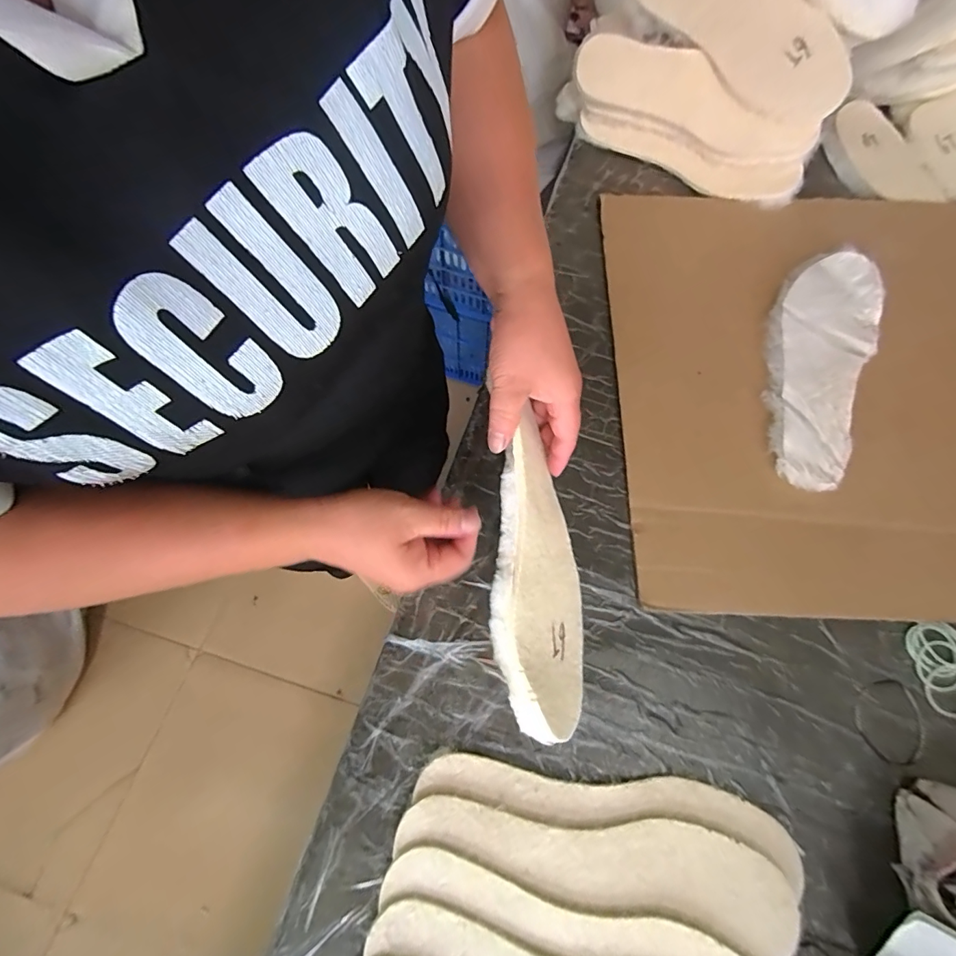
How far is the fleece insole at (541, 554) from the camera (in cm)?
36.5
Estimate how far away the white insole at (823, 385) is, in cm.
47.7
